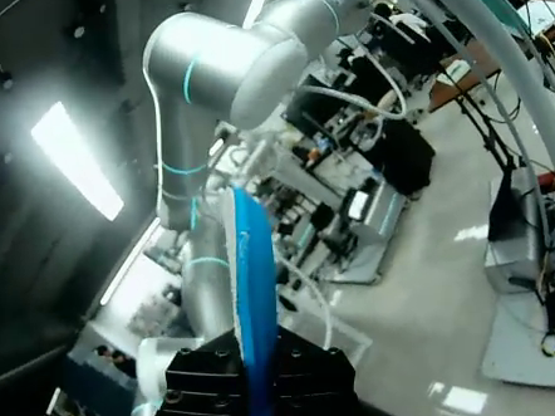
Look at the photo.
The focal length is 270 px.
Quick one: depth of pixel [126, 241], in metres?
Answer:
about 5.4 m
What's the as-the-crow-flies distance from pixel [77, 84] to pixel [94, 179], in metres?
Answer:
about 1.0 m
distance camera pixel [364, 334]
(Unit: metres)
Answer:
about 1.4 m
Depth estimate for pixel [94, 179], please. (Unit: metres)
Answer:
about 2.3 m
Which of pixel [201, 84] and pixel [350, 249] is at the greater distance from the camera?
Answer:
pixel [350, 249]
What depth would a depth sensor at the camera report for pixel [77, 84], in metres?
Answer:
about 1.8 m
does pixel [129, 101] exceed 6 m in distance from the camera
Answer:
no
